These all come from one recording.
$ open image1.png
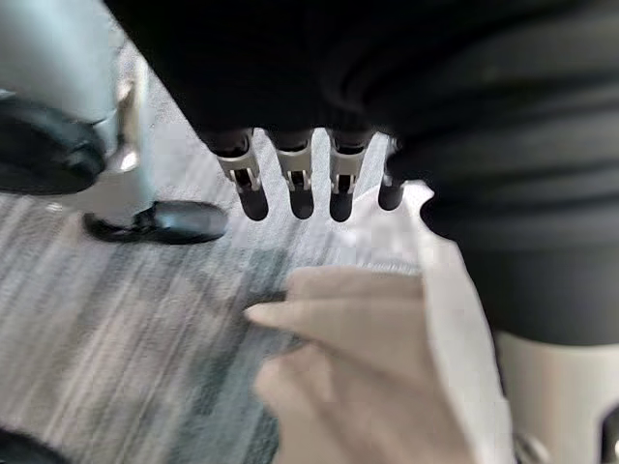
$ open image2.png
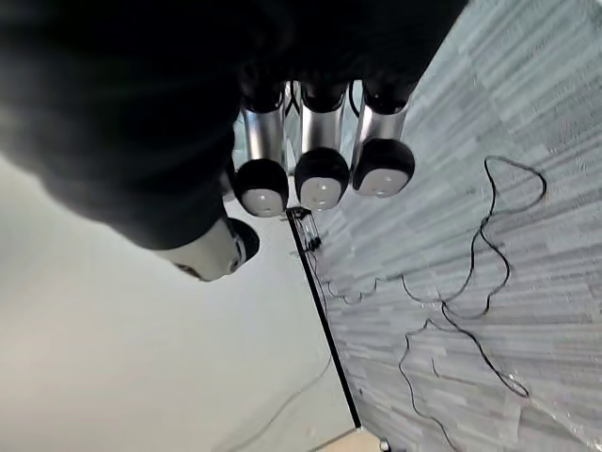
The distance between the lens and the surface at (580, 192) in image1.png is 5.1 centimetres.
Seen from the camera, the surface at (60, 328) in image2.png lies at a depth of 127.0 centimetres.
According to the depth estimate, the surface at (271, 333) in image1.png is 46.1 centimetres from the camera.
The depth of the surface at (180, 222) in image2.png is 8.3 centimetres.
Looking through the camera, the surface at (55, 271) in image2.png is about 132.8 centimetres away.
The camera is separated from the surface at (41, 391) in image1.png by 37.6 centimetres.
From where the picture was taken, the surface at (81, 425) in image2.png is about 119.5 centimetres away.
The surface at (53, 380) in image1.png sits 38.2 centimetres from the camera.
